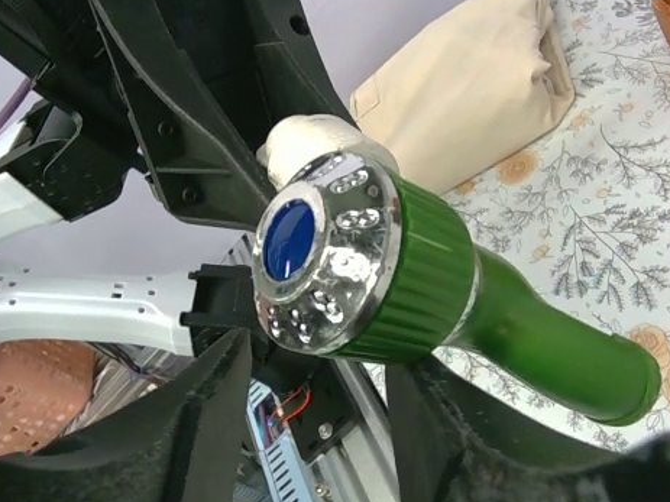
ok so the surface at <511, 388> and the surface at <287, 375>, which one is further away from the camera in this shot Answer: surface at <287, 375>
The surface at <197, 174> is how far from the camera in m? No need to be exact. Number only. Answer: 0.24
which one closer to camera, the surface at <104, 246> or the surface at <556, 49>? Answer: surface at <556, 49>
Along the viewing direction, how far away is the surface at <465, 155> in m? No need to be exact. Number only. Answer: 0.55
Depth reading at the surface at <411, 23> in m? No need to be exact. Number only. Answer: 0.76
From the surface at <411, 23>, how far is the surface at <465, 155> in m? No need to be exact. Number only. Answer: 0.29
